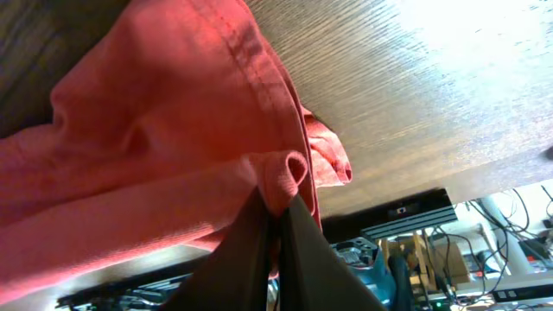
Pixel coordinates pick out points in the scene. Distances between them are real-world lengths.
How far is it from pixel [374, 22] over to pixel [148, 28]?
108 millimetres
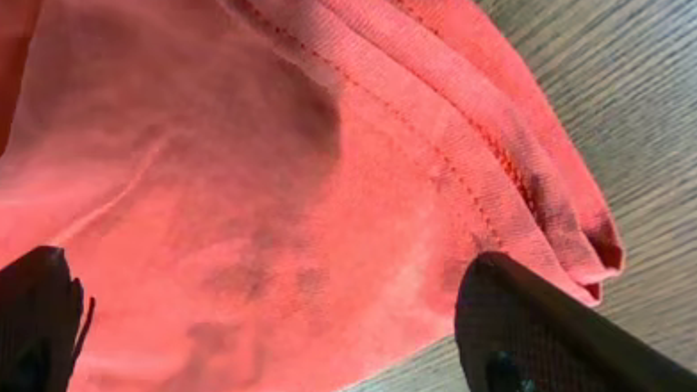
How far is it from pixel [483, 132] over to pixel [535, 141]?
10 millimetres
